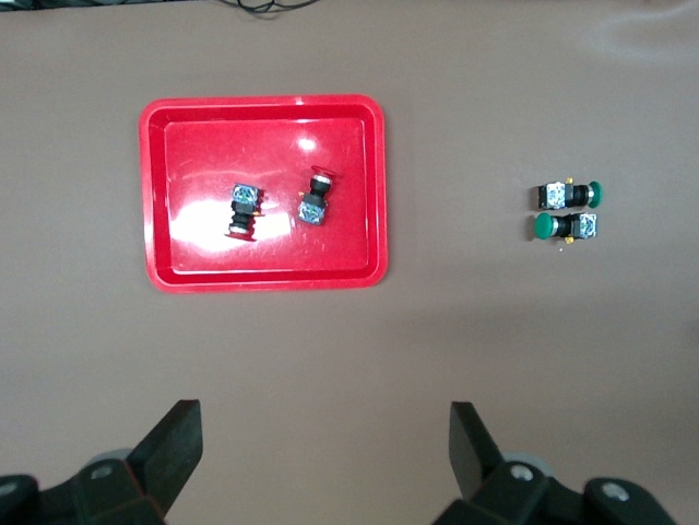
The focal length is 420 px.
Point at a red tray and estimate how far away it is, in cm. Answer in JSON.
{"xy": [202, 144], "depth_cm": 60.0}
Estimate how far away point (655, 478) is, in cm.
65.5
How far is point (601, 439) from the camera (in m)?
0.65
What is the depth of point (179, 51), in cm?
59.2
